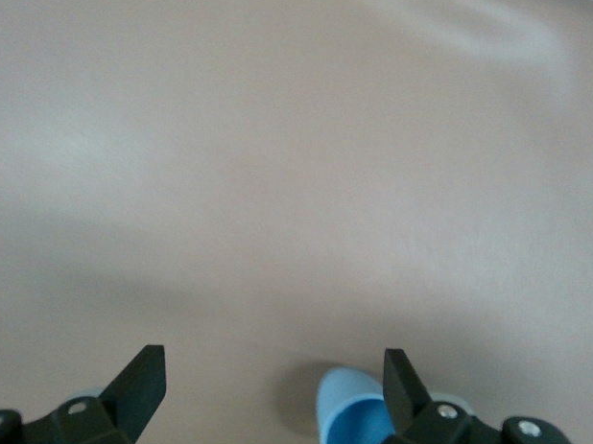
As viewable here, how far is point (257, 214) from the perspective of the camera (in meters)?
0.402

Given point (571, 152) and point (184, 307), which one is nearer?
point (184, 307)

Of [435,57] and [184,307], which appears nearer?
[184,307]

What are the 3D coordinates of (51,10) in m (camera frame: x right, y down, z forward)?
(-0.259, -0.224, 0.397)

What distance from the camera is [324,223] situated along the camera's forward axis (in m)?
0.406

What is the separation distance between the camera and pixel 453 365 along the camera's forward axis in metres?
0.408

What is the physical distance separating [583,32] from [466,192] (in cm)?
22.3

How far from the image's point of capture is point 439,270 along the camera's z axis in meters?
0.411

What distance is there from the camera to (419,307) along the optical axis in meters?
0.409

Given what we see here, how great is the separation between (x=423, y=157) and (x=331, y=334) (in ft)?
0.724

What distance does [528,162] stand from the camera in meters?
0.422

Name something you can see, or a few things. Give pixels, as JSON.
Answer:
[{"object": "blue cup", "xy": [358, 424]}]

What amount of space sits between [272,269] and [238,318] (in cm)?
6.3

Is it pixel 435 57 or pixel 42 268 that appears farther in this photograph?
pixel 435 57

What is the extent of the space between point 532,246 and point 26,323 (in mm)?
555

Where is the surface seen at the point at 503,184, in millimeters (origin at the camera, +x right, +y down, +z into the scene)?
(235, -43, 420)

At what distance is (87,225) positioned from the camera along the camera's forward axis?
390 millimetres

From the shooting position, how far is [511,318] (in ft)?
1.359
